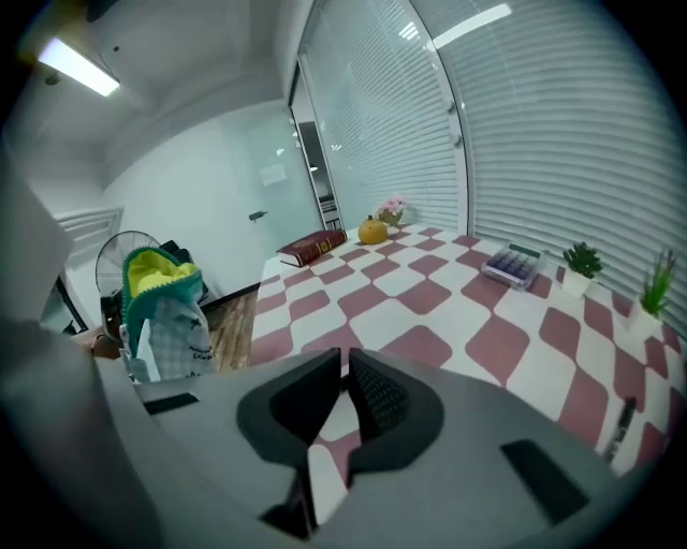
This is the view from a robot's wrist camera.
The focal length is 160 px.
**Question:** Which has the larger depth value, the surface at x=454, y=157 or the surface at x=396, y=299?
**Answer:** the surface at x=454, y=157

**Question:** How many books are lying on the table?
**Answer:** Just one.

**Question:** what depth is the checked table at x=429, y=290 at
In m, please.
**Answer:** 0.26 meters

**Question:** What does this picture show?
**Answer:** A wide-angle view from behind a dark gripper shows a table with a checked pattern and a few objects on it, in a room with glass panels and blinds, while a bag is held open at the left.

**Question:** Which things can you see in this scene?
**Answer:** A dark red book, a round yellow-orange object, pink flowers, a calculator-like object with purple keys, two small potted plants, a pen-like object, a fan and a bag with yellow and teal fabric.

